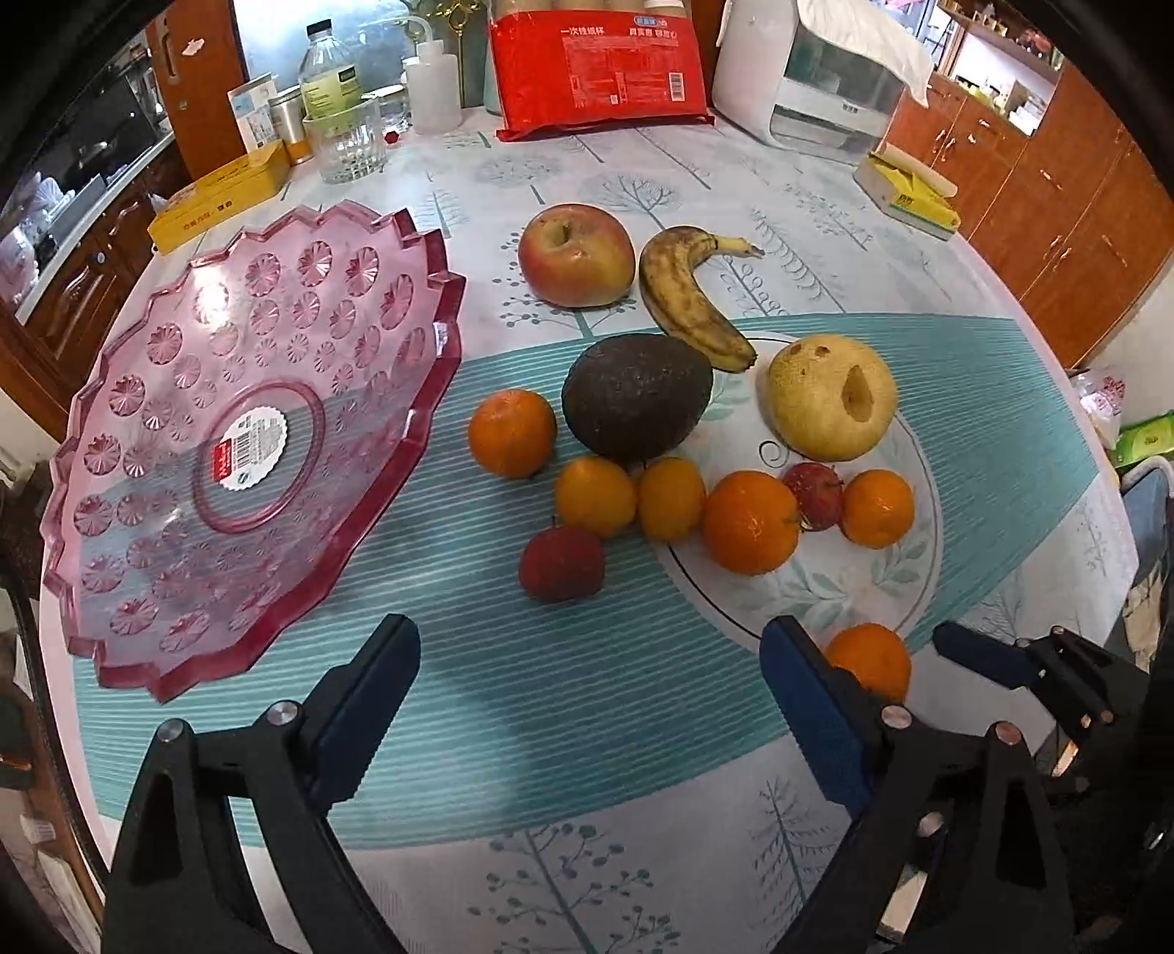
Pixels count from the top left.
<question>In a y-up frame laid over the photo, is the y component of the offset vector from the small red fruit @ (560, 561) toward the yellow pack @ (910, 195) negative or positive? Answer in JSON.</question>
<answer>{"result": "positive"}</answer>
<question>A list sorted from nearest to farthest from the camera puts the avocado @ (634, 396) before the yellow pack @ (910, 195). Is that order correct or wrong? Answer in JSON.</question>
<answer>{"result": "correct"}</answer>
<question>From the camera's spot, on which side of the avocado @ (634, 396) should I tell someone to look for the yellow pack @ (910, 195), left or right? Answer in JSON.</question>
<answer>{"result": "right"}</answer>
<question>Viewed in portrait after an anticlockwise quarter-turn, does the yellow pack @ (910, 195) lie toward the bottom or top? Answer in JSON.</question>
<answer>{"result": "top"}</answer>
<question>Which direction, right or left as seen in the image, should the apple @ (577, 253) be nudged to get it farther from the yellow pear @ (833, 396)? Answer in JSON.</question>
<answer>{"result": "left"}</answer>
